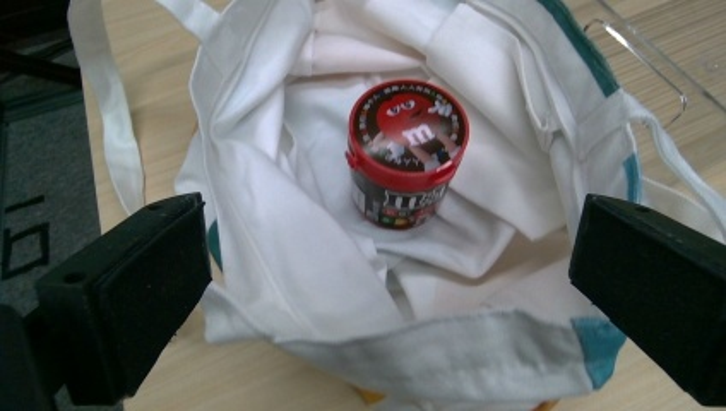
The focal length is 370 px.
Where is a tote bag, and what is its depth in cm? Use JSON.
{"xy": [363, 281], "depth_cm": 18.8}
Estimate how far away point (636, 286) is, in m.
0.08
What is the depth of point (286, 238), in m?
0.19
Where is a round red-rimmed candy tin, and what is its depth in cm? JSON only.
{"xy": [410, 125], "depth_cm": 19.4}
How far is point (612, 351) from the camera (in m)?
0.13
